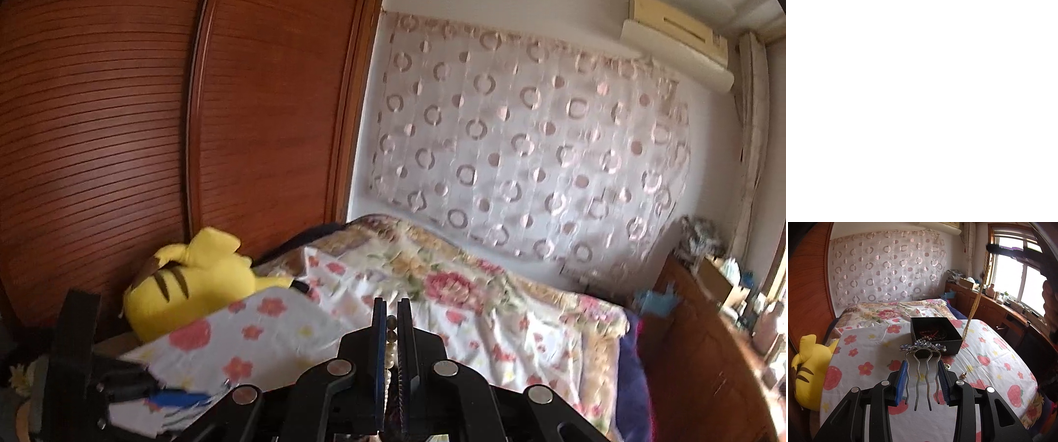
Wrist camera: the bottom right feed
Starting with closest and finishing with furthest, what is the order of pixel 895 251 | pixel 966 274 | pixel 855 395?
pixel 855 395, pixel 895 251, pixel 966 274

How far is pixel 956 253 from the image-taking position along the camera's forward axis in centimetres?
167.7

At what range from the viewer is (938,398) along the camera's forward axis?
18.8 cm

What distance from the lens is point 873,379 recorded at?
0.680 feet

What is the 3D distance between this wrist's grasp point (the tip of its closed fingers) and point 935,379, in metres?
0.119

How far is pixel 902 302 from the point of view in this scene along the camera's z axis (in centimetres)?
131.6

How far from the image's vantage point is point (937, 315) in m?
1.083

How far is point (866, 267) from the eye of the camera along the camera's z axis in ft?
4.421

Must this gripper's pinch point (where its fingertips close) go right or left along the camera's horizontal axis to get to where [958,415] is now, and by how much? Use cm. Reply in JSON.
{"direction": "right", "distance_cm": 2.2}

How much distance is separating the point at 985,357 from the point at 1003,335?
1147 mm

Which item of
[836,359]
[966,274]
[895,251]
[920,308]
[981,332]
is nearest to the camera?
[836,359]

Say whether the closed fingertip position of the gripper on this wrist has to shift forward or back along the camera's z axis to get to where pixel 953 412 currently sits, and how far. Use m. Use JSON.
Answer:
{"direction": "forward", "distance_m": 0.032}

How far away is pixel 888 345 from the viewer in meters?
0.306

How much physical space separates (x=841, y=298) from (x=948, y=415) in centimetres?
229.4

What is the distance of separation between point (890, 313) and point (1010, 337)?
1.803 meters

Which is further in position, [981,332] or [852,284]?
[852,284]

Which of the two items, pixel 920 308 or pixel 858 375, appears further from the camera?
pixel 920 308

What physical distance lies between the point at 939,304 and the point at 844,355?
1.260 metres

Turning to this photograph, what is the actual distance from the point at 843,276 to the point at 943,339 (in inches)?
82.90

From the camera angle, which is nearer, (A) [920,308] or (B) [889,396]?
(B) [889,396]

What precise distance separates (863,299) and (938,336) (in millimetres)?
1963

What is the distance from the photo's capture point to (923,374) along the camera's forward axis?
237 mm

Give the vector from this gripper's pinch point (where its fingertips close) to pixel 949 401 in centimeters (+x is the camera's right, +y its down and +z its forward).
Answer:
(2.0, 1.2, -6.8)

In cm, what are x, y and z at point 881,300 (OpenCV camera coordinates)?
(-82.4, -73.8, 185.7)

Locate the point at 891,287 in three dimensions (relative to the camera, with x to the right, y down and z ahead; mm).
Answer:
(-609, -966, 1780)

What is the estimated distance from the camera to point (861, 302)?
5.634 ft

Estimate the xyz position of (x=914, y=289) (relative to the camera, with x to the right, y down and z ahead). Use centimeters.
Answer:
(-16.1, -97.5, 197.7)
